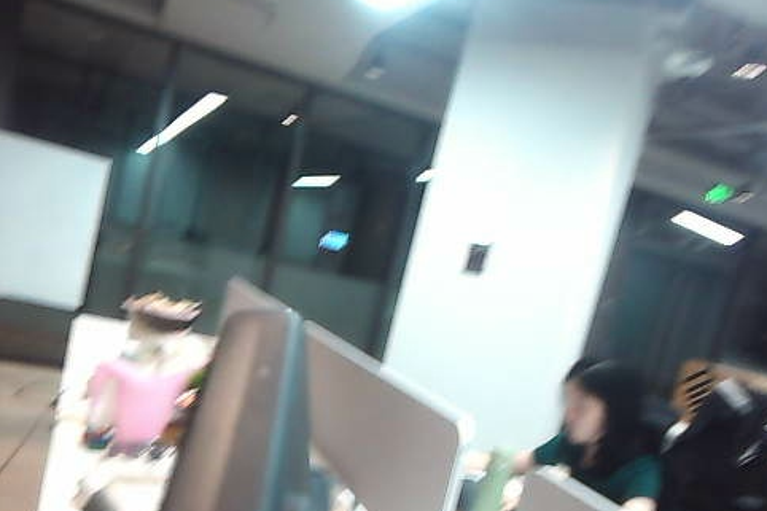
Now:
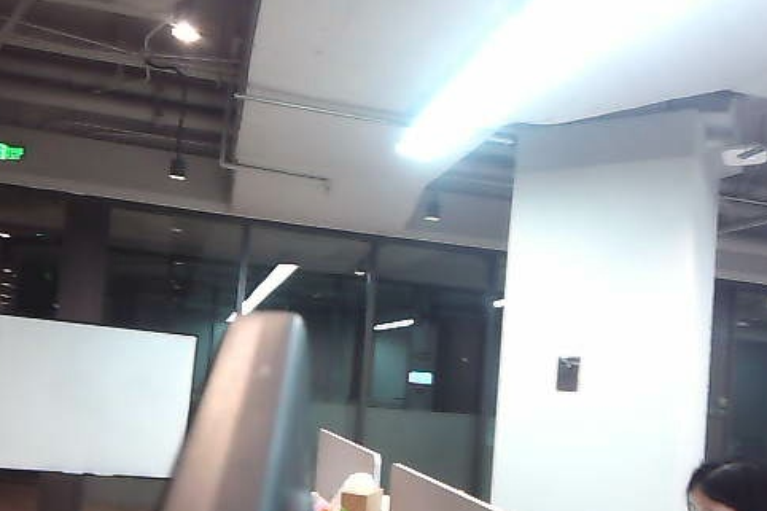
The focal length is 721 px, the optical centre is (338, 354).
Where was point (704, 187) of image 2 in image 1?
[643, 89]
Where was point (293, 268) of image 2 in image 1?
[220, 101]
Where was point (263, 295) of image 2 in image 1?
[184, 125]
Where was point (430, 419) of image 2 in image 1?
[337, 281]
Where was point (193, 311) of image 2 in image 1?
[107, 131]
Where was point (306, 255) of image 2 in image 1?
[236, 91]
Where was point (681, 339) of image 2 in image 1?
[587, 239]
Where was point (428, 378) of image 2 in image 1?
[342, 241]
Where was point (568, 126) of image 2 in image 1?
[526, 0]
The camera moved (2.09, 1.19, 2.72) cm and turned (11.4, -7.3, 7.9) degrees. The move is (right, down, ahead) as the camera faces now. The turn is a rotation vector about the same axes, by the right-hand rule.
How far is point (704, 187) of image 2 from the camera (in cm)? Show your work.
Match in image 1: (643, 89)
Lens distortion: small
Corrected for the turn = (643, 89) rotated by (-11.4, 7.3, -7.9) degrees = (705, 187)
Parallax in x = 705 − 704 = 1 px, too small to triangulate
Depth ≈ 376.4 cm
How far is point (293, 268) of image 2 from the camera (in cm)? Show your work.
Match in image 1: (220, 101)
Lens distortion: small
Corrected for the turn = (220, 101) rotated by (-11.4, 7.3, -7.9) degrees = (294, 267)
Parallax in x = 294 − 293 = 1 px, too small to triangulate
Depth ≈ 565.1 cm
